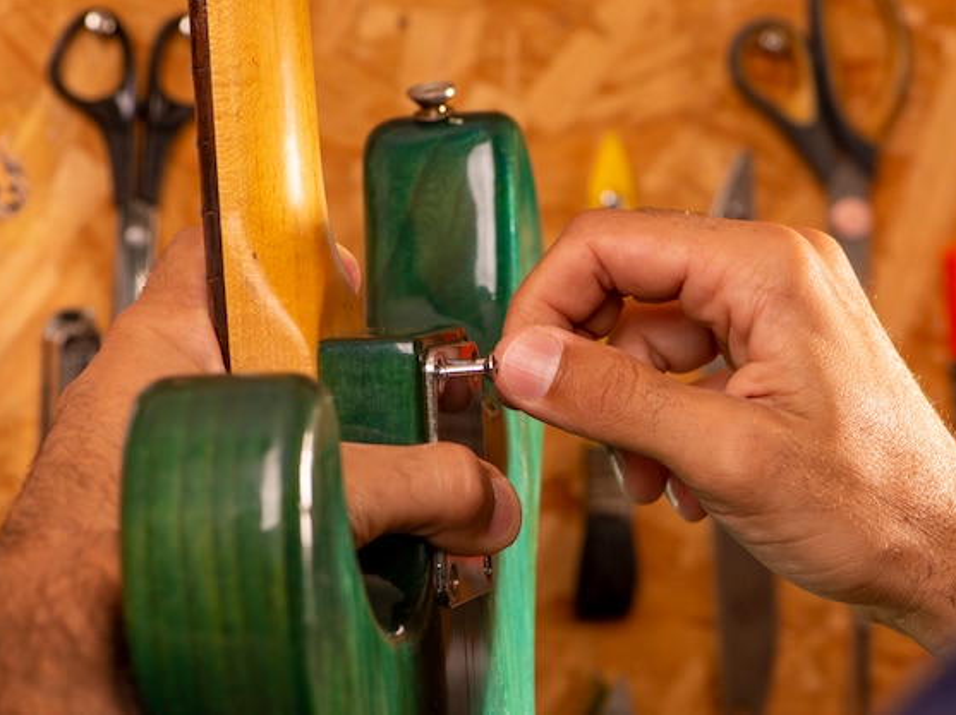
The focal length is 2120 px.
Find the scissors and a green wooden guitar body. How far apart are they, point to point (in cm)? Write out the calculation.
Scissors: at (126, 139), depth ≈ 89.6 cm
Green wooden guitar body: at (282, 494), depth ≈ 38.9 cm
Gap in the image plane ≈ 16.5 cm
Depth gap = 89.6 - 38.9 = 50.7 cm
Straight-line distance = √(gap in the image plane² + depth gap²) = √(16.5² + 50.7²) = 53.3 cm
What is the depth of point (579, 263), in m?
0.56
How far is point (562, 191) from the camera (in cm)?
98.3
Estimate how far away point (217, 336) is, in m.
0.49
